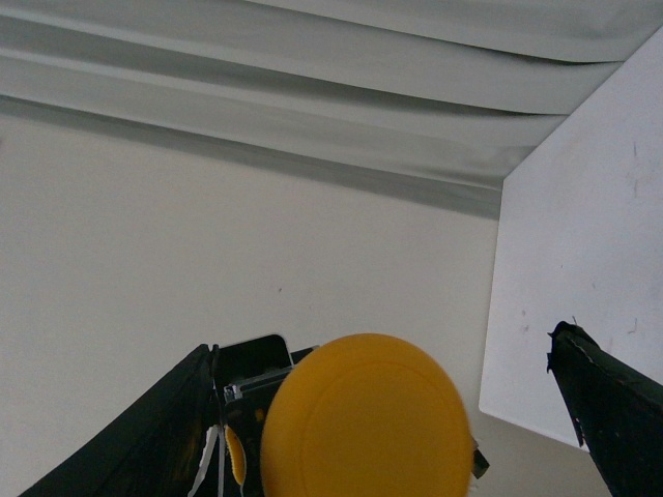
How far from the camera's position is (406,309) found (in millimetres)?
832

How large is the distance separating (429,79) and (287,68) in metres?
0.201

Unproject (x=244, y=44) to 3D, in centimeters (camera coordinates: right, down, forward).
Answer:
(-11.8, -28.3, 55.3)

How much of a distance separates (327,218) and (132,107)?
0.438 meters

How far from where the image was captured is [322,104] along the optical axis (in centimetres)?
66.7

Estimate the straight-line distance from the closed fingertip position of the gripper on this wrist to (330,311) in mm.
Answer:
736

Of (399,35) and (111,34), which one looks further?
(111,34)

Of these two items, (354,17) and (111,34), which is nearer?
(354,17)

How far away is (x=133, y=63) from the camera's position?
643 mm

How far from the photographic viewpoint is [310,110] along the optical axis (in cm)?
68.7

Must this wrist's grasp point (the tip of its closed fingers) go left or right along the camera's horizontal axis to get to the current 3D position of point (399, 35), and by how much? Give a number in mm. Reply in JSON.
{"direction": "right", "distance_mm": 75}

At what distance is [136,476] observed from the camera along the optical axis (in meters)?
0.068

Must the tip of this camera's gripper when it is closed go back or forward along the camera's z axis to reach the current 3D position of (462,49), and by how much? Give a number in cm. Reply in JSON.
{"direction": "forward", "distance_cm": 41.3}

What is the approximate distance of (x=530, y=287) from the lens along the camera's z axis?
669 millimetres

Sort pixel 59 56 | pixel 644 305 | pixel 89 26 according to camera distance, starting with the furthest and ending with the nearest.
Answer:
1. pixel 59 56
2. pixel 89 26
3. pixel 644 305

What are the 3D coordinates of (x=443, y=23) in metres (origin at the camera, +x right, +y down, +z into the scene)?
(0.130, -0.269, 0.477)

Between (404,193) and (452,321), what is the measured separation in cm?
28.5

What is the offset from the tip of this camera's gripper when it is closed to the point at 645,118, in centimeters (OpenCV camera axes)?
(35.0, -17.7, 36.5)

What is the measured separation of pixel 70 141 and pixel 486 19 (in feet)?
2.840

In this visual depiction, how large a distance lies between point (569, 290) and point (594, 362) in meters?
0.549

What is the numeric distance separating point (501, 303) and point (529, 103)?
13.88 inches

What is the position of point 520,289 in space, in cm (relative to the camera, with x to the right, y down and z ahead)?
(32.0, 6.1, 69.9)

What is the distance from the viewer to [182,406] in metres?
0.081

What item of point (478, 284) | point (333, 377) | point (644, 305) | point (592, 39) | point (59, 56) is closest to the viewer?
point (333, 377)

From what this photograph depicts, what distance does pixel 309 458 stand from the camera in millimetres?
70

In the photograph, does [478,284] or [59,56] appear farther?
[478,284]

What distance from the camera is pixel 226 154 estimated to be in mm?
891
